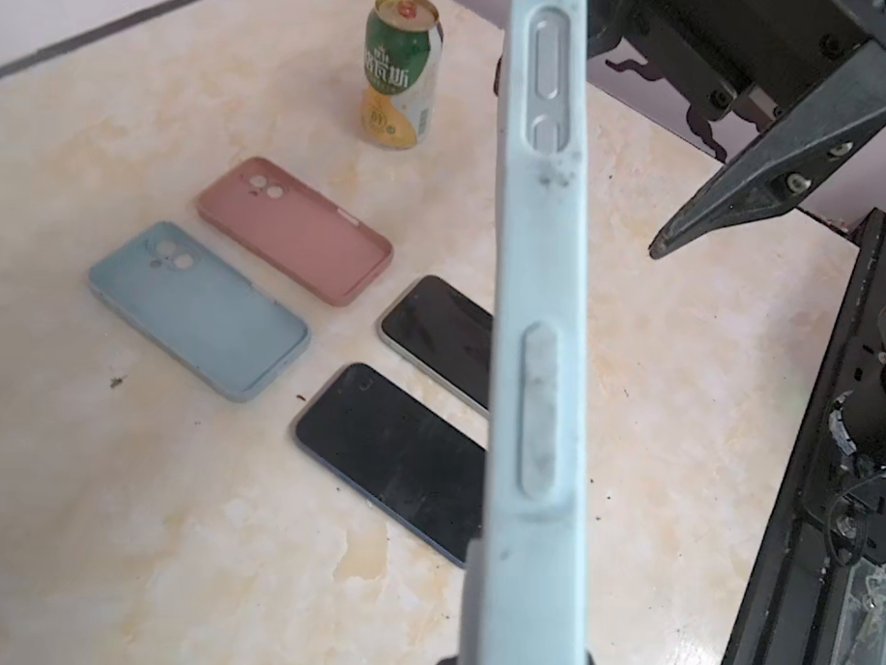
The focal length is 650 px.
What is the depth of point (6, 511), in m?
0.364
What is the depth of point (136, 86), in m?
0.584
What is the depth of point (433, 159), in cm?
62.0
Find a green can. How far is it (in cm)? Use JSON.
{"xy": [407, 23], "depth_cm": 53.2}
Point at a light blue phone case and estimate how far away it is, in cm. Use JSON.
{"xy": [161, 281], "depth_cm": 46.9}
